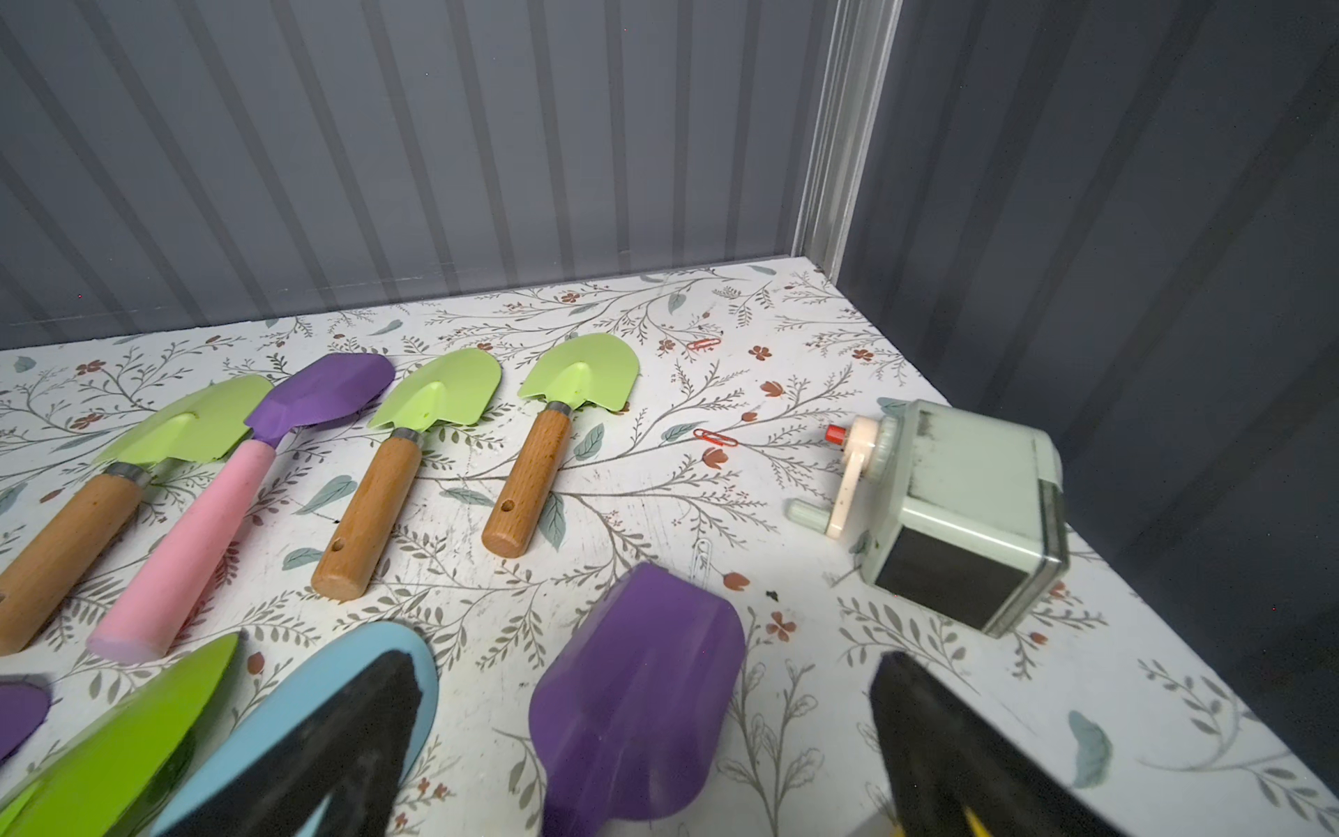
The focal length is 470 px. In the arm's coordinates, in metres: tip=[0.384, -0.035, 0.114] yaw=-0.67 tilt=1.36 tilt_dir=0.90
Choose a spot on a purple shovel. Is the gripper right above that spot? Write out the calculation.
Purple shovel: pixel (636, 674)
Where the gripper would land: (652, 805)
Gap right in the image: about -0.007 m
Gap up in the image: about 0.036 m
Image right, in the arm's axes = (cos(yaw), sin(yaw)) = (cos(-0.67), sin(-0.67)) = (0.784, -0.621)
Image up, in the arm's axes = (-sin(yaw), cos(yaw)) = (0.621, 0.784)
Move = gap right * image right + gap up * image up = -0.007 * (0.784, -0.621) + 0.036 * (0.621, 0.784) = (0.017, 0.033) m
New position = tip + move = (0.384, -0.035) + (0.017, 0.033) = (0.401, -0.002) m
Distance to move = sqrt(0.017^2 + 0.033^2) = 0.037 m
Lined up (within 0.02 m)? 0.037 >= 0.02, so no
